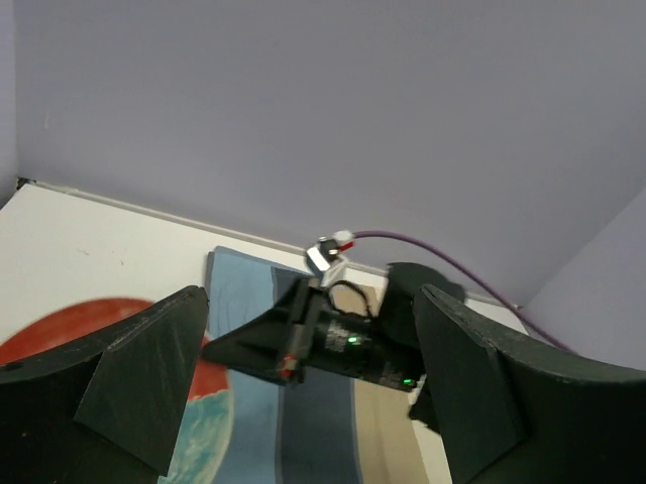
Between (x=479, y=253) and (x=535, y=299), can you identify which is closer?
(x=479, y=253)

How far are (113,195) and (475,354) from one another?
768 millimetres

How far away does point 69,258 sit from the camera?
1.848ft

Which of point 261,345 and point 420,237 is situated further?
point 420,237

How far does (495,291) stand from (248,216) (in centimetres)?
64.9

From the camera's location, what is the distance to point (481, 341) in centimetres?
8.9

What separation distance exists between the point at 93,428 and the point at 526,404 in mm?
83

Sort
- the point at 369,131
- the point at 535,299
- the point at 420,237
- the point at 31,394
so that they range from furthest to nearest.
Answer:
the point at 535,299 → the point at 420,237 → the point at 369,131 → the point at 31,394

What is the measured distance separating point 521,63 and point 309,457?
698mm

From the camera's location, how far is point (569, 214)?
89.4 centimetres

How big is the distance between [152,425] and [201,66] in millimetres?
619

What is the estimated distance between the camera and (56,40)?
55.9cm

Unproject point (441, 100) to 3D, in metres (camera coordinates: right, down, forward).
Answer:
(0.203, -0.259, 0.690)

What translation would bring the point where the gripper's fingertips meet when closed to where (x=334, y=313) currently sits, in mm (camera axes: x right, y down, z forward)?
(14, 46, 226)

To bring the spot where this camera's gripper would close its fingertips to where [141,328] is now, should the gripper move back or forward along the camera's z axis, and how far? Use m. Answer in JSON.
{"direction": "back", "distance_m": 0.050}

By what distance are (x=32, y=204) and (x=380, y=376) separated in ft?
1.963

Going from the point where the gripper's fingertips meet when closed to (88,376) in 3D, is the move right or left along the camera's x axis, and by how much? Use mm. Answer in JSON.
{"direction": "left", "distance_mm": 41}

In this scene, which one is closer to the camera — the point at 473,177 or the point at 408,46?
the point at 408,46

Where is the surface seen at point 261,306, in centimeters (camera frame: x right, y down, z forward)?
(-10.5, 9.6, 64.9)

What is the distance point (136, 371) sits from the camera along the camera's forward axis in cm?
9.6

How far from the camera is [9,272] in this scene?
1.657 ft

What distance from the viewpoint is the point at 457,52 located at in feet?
2.112

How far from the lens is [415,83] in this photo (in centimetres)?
66.7

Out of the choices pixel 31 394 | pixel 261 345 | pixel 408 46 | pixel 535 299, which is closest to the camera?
pixel 31 394

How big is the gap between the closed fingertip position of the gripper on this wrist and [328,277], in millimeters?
265

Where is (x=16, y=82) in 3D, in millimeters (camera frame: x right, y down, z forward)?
(-462, -247, 584)

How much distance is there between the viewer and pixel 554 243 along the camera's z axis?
946 mm
